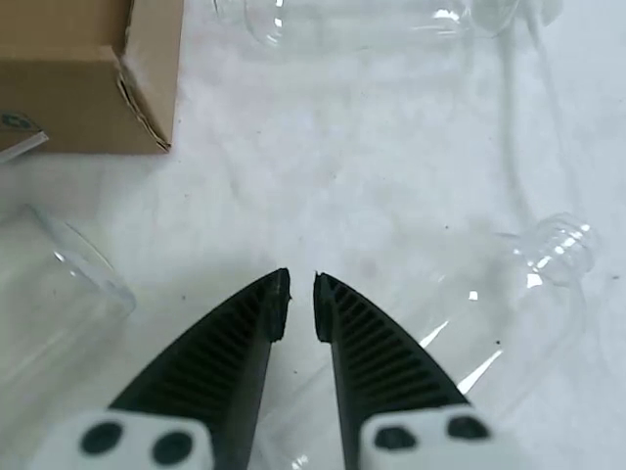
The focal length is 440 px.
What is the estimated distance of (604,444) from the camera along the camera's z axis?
0.178 meters

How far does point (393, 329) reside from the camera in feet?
0.361

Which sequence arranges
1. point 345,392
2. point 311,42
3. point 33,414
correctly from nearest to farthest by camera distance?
point 345,392 < point 33,414 < point 311,42

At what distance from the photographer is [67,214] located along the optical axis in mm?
188

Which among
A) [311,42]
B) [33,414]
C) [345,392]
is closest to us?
[345,392]

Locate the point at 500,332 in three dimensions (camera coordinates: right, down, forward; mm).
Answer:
(77, 42, 191)

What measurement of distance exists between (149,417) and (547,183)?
20.5 cm

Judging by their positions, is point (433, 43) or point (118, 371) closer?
point (118, 371)

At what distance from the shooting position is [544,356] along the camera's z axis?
0.189 metres

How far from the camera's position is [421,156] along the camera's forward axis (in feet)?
0.709

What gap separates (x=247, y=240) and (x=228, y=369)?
3.95 inches

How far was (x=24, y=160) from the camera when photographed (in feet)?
0.630

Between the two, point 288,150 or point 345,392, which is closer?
point 345,392

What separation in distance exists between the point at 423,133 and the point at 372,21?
0.069 metres

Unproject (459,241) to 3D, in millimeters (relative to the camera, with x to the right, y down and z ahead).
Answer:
(63, 3, 203)

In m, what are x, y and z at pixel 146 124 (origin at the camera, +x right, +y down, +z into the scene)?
(-0.068, -0.043, 0.171)

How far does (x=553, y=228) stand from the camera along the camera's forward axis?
0.207 metres

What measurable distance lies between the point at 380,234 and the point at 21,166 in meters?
0.158

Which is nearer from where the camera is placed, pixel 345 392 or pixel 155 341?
pixel 345 392

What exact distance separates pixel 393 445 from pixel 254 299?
0.064 metres

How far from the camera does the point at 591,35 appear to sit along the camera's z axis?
9.66 inches

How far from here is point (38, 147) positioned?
7.41 inches

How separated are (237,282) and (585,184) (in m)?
0.173
